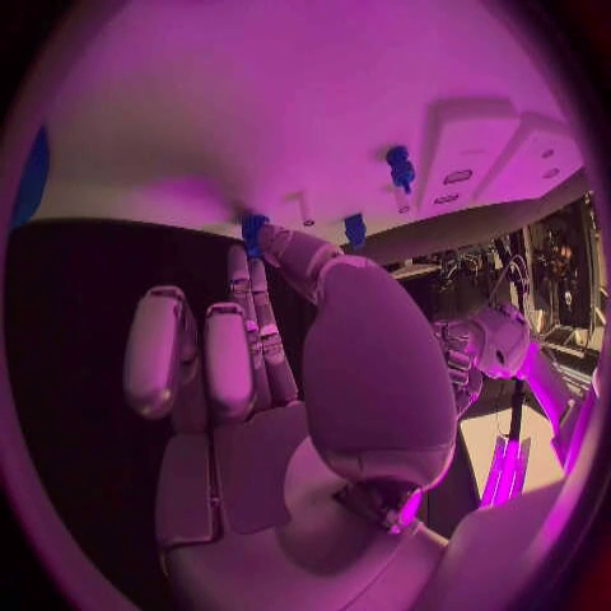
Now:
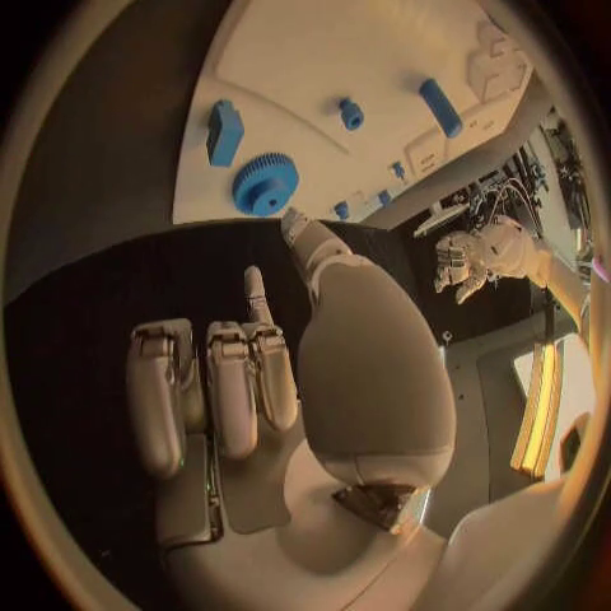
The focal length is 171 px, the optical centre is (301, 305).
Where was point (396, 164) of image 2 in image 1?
[399, 151]
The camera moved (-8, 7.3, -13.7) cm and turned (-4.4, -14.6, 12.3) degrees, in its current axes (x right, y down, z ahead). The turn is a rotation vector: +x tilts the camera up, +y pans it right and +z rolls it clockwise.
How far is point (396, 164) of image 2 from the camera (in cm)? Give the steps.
Match in image 1: (399, 151)
Lens distortion: too large to triangulate
Depth by eye ≈ 18.8 cm
